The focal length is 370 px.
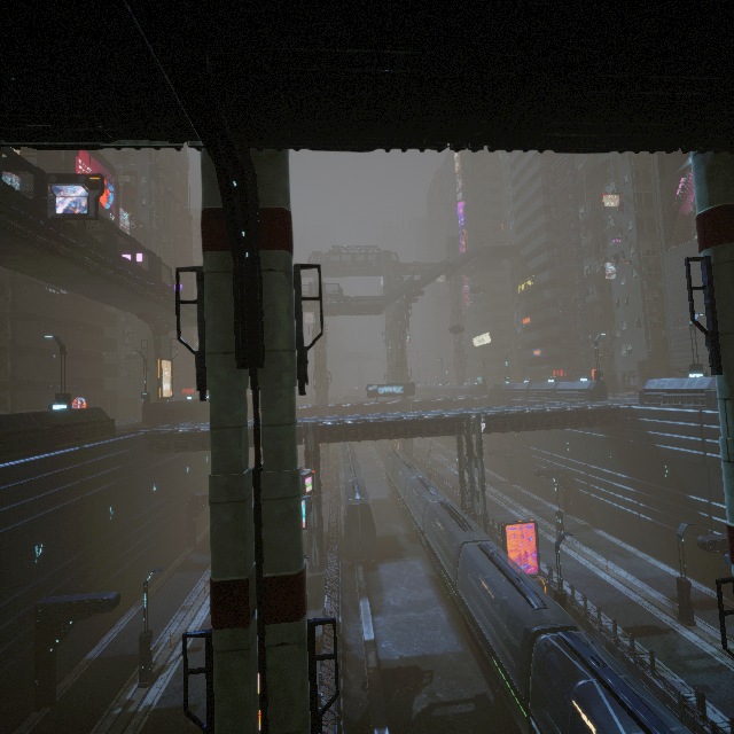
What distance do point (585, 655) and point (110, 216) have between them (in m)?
52.5

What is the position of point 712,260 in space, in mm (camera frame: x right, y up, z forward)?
(9922, 3044, 10531)

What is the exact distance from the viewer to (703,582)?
991 inches

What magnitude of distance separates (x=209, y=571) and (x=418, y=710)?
20.0 m

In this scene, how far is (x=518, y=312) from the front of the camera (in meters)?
70.4

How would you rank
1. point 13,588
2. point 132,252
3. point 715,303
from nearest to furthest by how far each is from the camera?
1. point 715,303
2. point 13,588
3. point 132,252

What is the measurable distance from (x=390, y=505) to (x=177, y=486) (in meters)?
26.2

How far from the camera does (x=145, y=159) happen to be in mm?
51375

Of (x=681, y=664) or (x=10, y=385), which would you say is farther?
(x=10, y=385)

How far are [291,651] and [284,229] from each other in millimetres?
10236

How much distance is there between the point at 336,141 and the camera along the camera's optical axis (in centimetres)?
832

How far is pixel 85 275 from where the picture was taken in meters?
25.3

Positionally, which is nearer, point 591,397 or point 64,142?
point 64,142

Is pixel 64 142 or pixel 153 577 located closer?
pixel 64 142

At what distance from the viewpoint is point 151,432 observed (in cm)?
2833

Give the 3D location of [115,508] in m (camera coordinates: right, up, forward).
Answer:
(-16.79, -9.45, 24.48)

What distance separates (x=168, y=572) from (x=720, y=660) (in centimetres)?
3651

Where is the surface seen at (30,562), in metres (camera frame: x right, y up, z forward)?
(-16.32, -9.48, 17.80)

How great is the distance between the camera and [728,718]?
50.5 feet

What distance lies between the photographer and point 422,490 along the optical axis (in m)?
38.7

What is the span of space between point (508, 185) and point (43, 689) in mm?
86464

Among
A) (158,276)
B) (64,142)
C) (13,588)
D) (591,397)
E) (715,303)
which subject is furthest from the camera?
(591,397)

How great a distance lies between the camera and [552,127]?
8.21 m
